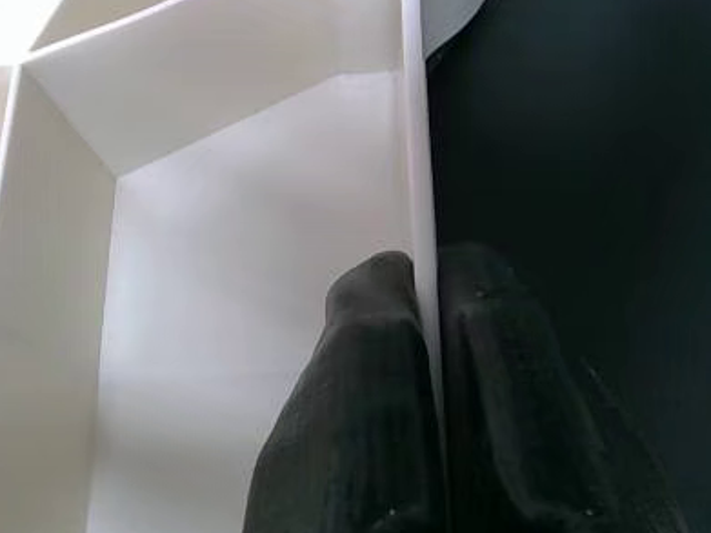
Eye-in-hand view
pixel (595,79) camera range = 14 cm
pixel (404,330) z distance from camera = 7 cm
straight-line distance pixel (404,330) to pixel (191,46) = 7 cm
